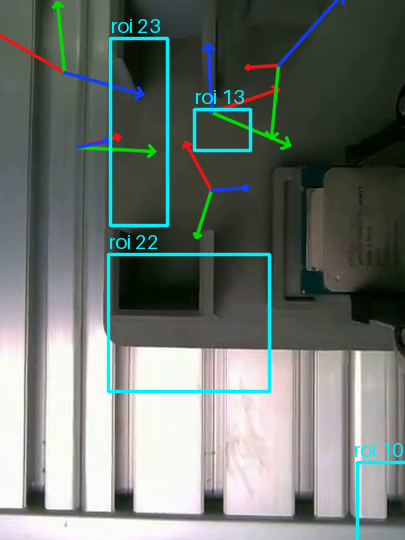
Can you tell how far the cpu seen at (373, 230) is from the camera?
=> Around 15.2 cm.
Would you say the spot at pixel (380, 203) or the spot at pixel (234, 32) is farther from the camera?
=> The spot at pixel (234, 32).
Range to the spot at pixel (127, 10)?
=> Around 16.2 cm.
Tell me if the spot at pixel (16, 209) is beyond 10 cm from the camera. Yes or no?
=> Yes.
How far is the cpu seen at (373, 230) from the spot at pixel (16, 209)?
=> Around 15.2 cm.
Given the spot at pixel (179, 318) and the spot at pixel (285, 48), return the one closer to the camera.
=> The spot at pixel (179, 318).
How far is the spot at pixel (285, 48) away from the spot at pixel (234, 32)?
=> Around 2.4 cm.
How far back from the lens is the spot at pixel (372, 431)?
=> Around 20.0 cm.
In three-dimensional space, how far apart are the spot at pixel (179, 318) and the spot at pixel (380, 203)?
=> Around 7.8 cm.
